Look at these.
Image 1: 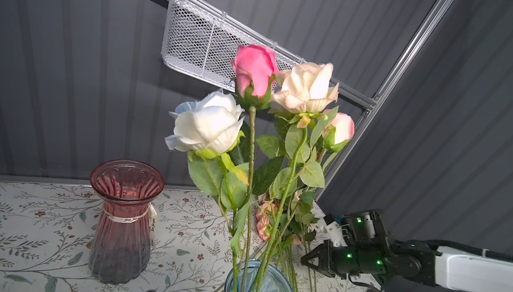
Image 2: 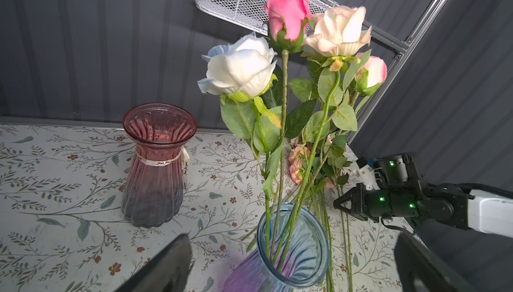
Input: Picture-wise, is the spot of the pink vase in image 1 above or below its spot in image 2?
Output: below
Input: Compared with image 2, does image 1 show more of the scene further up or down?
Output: up
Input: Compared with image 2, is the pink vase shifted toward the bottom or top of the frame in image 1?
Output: bottom
